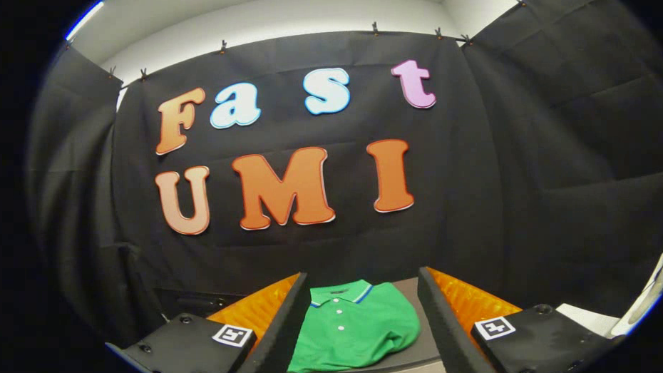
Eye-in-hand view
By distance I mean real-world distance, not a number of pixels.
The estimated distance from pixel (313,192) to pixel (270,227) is 23.8 cm.
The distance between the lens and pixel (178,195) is 89.2 cm.
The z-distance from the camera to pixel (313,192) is 89.5 cm.
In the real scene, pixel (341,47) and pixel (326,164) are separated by 70.3 cm, point to point.
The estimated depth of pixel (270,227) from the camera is 88.6 cm.
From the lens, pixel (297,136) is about 91.0 cm away.
